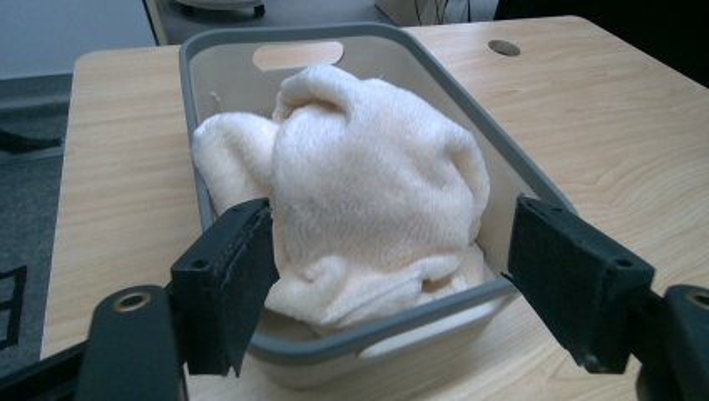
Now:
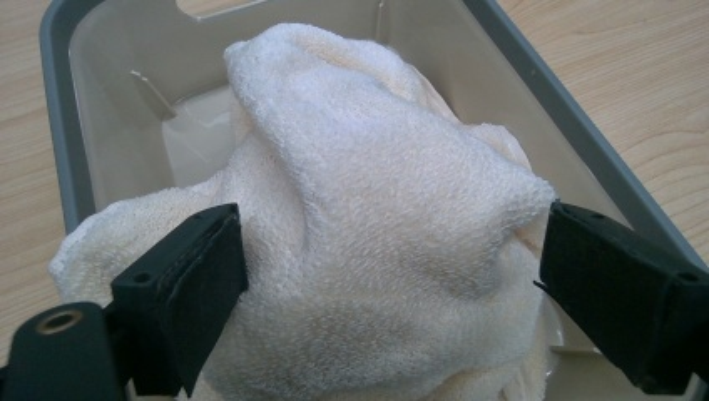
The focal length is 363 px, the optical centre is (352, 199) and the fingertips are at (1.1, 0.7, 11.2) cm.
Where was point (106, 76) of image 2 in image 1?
[200, 88]
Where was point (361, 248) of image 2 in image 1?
[374, 125]
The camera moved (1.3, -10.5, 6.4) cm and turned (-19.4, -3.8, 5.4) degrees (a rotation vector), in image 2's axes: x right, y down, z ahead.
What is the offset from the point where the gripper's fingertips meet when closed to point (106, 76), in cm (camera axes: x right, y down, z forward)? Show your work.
Same point in image 1: (200, 88)
Lens distortion: small
Corrected for the turn = (200, 88) rotated by (19.4, 3.8, -5.4) degrees = (187, -45)
Shift in y = -45 - 76 = -121 px
Pixels from centre = -45 - 199 = -244 px
Depth = (focal length * move down - pixels from centre * move ahead) / shift = (363 * (-10.5) - (-244) * 6.4) / (-121) = (-3811.5 - (-1561.6)) / (-121) = -2249.9 / (-121) = 18.6 cm
Right of the camera: about -12.8 cm
Down from the camera: about -6.4 cm
From the fingertips = (right, down, depth) - fingertips = (-12.8, -6.4, 18.6) - (1.1, 0.7, 11.2) = (-13.9, -7.1, 7.4) cm
Between the fingers? no
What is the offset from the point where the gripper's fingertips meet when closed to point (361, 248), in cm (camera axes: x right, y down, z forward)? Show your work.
Same point in image 1: (374, 125)
Lens distortion: small
Corrected for the turn = (374, 125) rotated by (19.4, 3.8, -5.4) degrees = (389, -23)
Shift in y = -23 - 248 = -271 px
Pixels from centre = -23 - 199 = -222 px
Depth = (focal length * move down - pixels from centre * move ahead) / shift = (363 * (-10.5) - (-222) * 6.4) / (-271) = (-3811.5 - (-1420.8)) / (-271) = -2390.7 / (-271) = 8.8 cm
Right of the camera = (x - centre x) * depth / focal length = (361 - 352) * 8.8 / 363 = 0.2 cm
Down from the camera = (y - centre y) * depth / focal length = (248 - 199) * 8.8 / 363 = 1.2 cm
From the fingertips = (right, down, depth) - fingertips = (0.2, 1.2, 8.8) - (1.1, 0.7, 11.2) = (-0.9, 0.5, -2.4) cm
Between the fingers? yes
